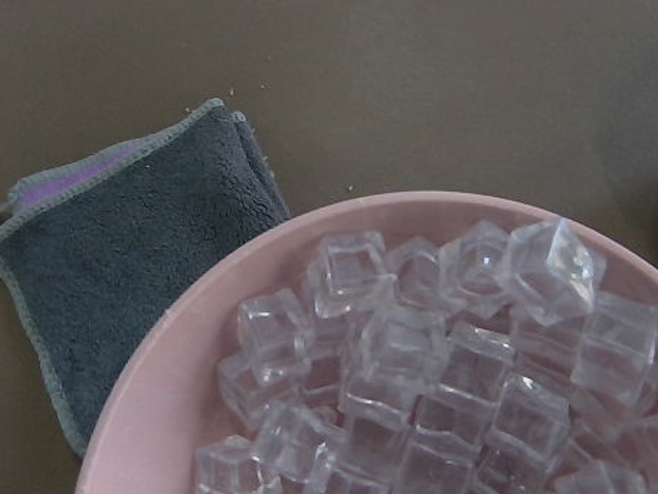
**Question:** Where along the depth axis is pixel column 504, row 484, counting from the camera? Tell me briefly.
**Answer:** The camera depth at pixel column 504, row 484 is 22.3 centimetres.

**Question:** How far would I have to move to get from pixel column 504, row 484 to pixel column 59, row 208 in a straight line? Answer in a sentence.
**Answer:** Taking depth into account, pixel column 504, row 484 and pixel column 59, row 208 are 22.0 centimetres apart.

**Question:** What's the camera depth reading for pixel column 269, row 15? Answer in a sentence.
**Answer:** The distance from the camera to pixel column 269, row 15 is 33.8 centimetres.

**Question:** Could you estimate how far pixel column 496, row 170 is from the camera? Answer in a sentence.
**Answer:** By my estimate, pixel column 496, row 170 is 30.8 centimetres from the camera.

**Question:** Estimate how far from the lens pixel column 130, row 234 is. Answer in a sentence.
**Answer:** The camera is separated from pixel column 130, row 234 by 30.1 centimetres.

